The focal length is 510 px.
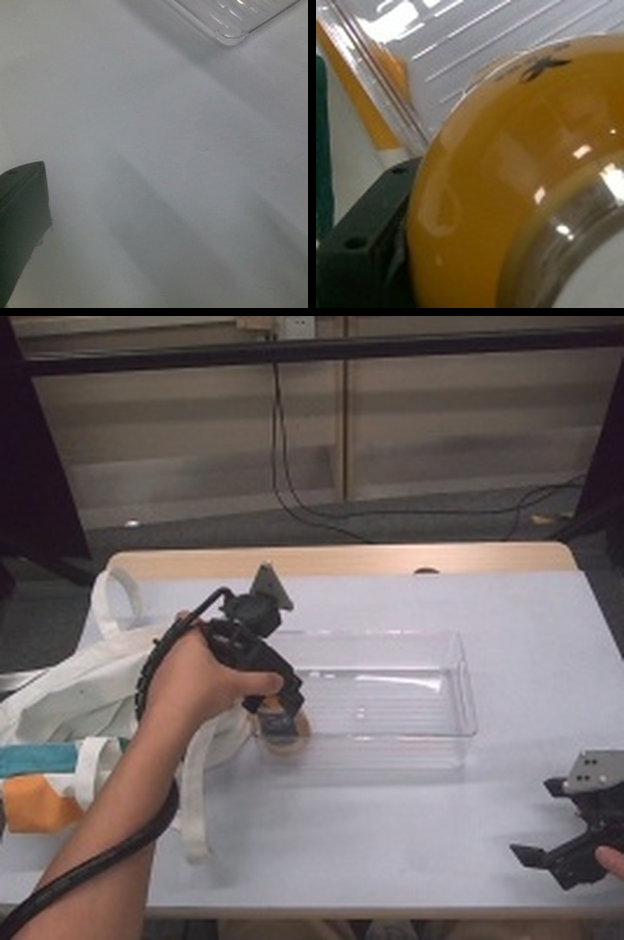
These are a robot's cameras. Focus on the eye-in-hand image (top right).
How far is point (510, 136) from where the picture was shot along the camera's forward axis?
80 mm

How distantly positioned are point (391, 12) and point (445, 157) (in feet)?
0.436

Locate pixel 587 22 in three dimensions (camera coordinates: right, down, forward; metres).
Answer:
(0.049, -0.055, 0.207)

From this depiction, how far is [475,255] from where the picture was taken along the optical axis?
81 millimetres

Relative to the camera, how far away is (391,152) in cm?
19.7

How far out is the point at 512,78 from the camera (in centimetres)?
8.5

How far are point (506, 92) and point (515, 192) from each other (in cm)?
1.7

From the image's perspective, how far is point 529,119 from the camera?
0.079 m

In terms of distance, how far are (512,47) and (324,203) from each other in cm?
11.0

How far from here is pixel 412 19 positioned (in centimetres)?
20.5

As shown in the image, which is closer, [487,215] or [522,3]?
[487,215]

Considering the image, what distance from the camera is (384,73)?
20.5cm

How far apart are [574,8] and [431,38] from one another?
0.060 meters

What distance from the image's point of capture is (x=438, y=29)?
20.6 cm

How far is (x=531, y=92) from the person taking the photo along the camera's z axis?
81 mm

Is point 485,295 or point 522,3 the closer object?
point 485,295

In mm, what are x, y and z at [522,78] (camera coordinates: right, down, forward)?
(9, -13, 84)

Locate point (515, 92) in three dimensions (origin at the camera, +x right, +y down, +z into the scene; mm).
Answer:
(8, -10, 83)

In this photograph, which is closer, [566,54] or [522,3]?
[566,54]
